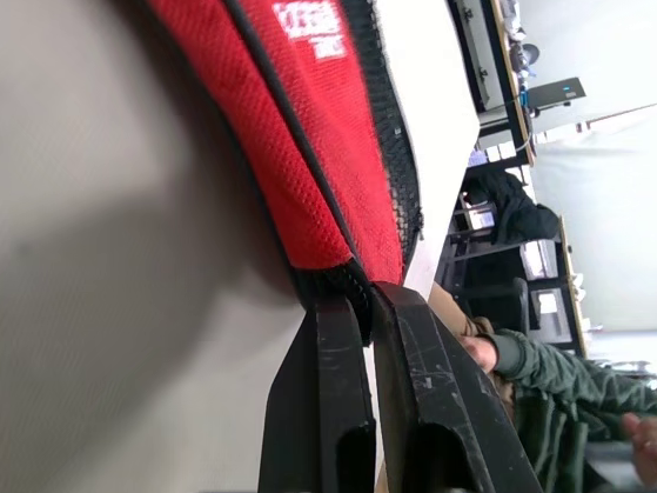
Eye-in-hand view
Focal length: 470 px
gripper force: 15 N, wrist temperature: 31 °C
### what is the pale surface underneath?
the red and black fabric item is above the pale surface.

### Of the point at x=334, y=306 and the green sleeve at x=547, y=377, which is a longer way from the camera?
green sleeve at x=547, y=377

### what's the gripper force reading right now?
the gripper force is 15 N.

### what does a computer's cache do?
keeps often-used data quick to reach

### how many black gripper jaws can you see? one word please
two

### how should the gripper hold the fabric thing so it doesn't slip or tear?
firmly by the corner, without yanking

